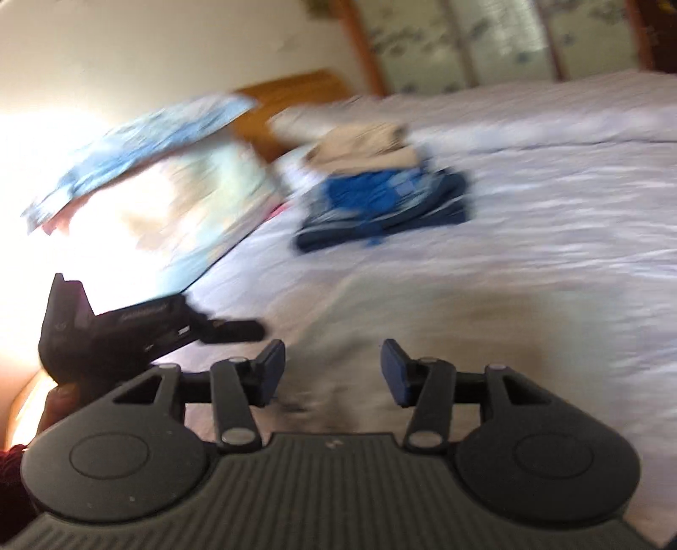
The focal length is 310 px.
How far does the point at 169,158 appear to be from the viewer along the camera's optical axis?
0.681m

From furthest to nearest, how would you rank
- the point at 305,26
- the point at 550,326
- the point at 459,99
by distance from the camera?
the point at 305,26
the point at 459,99
the point at 550,326

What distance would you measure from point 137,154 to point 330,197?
1.603ft

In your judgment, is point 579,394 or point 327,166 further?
point 327,166

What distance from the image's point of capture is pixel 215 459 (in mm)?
51

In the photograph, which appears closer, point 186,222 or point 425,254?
point 425,254

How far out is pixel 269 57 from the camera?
134.8 centimetres

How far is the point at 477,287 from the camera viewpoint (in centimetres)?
38.4

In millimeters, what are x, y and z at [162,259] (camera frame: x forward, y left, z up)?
(629, 386, 36)

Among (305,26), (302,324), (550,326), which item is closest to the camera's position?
(550,326)

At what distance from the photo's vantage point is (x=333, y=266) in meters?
0.572

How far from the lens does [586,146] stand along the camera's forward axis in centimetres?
59.1

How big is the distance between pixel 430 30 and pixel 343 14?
63.9 centimetres

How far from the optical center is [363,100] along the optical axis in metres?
1.594

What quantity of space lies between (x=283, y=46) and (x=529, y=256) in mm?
1698

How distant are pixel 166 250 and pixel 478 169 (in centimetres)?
76.7

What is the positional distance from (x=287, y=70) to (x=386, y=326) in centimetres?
160.8

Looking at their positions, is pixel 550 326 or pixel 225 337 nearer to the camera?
pixel 225 337

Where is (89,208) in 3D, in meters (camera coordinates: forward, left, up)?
(0.573, 0.585, 0.158)

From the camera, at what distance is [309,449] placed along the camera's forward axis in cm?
5.4

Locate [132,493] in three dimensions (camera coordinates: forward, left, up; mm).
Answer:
(36, 35, -37)

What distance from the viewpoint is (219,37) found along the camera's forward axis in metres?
1.118

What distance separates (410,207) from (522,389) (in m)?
0.485
